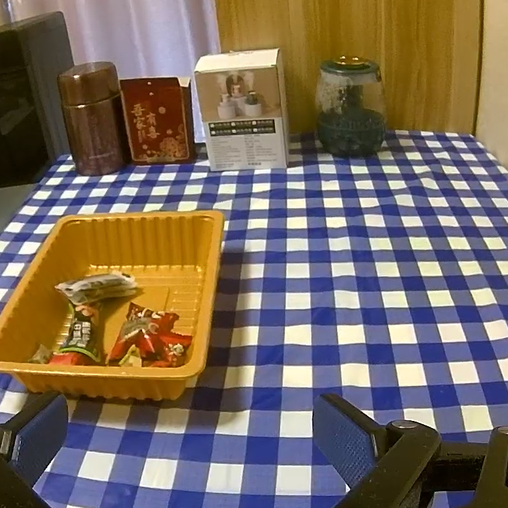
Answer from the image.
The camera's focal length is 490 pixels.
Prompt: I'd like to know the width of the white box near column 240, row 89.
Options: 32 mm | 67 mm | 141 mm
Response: 141 mm

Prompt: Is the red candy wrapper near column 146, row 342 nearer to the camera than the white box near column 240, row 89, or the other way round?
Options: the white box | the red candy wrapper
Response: the red candy wrapper

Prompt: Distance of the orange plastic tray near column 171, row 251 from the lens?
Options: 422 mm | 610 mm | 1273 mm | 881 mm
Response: 610 mm

